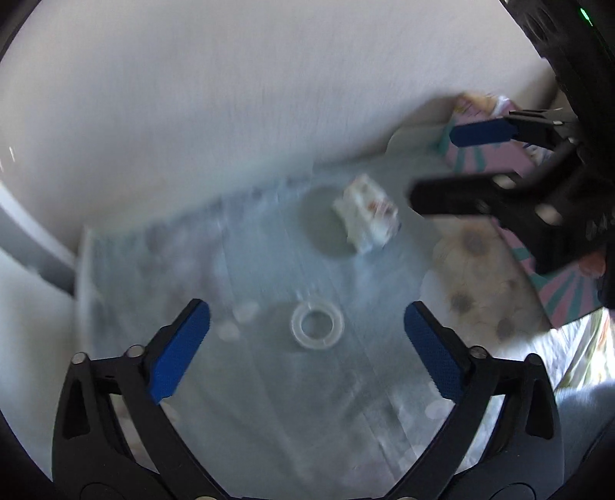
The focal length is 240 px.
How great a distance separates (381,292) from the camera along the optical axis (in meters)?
0.212

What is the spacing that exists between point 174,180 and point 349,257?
0.214 metres

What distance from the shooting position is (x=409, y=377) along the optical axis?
17.4 cm

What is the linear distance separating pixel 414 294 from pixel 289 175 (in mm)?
191

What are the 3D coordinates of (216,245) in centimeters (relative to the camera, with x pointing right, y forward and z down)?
(-9.7, 23.7, -1.0)

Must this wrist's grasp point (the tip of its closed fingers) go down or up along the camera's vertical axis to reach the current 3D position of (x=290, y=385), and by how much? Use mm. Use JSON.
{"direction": "down", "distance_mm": 74}

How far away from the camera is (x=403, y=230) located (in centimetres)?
24.4

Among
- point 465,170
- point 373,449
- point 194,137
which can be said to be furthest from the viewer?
point 465,170

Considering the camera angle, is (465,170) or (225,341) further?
(465,170)

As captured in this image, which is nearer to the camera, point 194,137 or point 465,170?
point 194,137

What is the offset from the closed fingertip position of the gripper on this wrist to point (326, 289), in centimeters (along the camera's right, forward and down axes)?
(1.7, 8.3, -0.3)

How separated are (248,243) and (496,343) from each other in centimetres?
29.2

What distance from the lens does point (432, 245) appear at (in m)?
0.236

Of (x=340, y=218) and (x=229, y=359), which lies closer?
(x=229, y=359)

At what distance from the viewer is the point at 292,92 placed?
0.179 meters

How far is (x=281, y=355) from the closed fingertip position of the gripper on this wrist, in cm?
7.8

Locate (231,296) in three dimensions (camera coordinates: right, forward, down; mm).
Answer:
(-71, 210, 39)

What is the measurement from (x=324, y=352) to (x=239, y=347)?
2.89 inches

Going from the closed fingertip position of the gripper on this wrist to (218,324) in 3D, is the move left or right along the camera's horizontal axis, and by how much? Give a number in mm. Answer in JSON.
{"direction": "left", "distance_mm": 81}

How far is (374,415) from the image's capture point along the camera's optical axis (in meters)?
0.159

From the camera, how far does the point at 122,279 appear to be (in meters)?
0.214

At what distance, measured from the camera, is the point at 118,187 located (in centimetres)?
20.6

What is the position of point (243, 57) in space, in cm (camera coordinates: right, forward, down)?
(-5.2, 13.7, -16.2)

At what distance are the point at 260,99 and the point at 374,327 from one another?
23.2 centimetres

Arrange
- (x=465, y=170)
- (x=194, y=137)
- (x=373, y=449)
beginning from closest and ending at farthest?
(x=373, y=449) → (x=194, y=137) → (x=465, y=170)

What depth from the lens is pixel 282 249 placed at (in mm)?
234

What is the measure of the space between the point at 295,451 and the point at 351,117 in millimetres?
321
